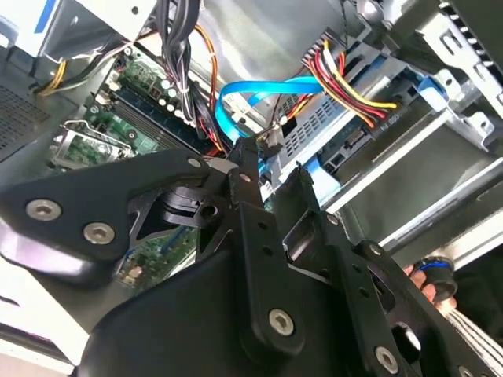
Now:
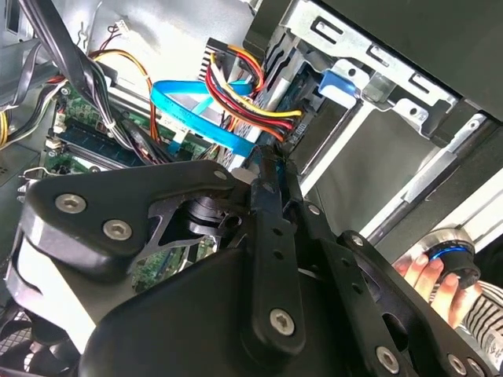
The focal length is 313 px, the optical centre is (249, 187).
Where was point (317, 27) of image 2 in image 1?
[444, 38]
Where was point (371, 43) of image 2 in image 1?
[479, 61]
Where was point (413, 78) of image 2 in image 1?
[499, 96]
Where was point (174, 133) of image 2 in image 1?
[232, 112]
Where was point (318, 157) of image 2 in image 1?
[393, 149]
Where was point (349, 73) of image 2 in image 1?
[446, 82]
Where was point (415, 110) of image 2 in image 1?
[485, 123]
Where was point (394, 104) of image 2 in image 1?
[468, 116]
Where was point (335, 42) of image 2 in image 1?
[454, 54]
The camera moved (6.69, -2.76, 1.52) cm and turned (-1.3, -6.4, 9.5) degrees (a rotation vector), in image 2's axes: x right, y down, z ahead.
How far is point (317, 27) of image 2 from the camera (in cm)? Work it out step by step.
In image 1: (444, 38)
Lens distortion: small
Corrected for the turn = (444, 38) rotated by (1.3, 6.4, -9.5) degrees = (468, -19)
Disparity in x = 468 - 317 = 151 px
Pixels from centre = 468 - 249 = 219 px
Depth = (focal length * move right - pixels from centre * move ahead) / disparity = (313 * 6.69 - 219 * 1.52) / 151 = (2093.97 - 332.88) / 151 = 1761.09 / 151 = 11.7 cm
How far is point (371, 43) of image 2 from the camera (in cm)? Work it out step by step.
In image 1: (479, 61)
Lens distortion: small
Corrected for the turn = (479, 61) rotated by (1.3, 6.4, -9.5) degrees = (513, -3)
Disparity in x = 513 - 371 = 142 px
Pixels from centre = 513 - 249 = 264 px
Depth = (focal length * move right - pixels from centre * move ahead) / disparity = (313 * 6.69 - 264 * 1.52) / 142 = (2093.97 - 401.28) / 142 = 1692.69 / 142 = 11.9 cm
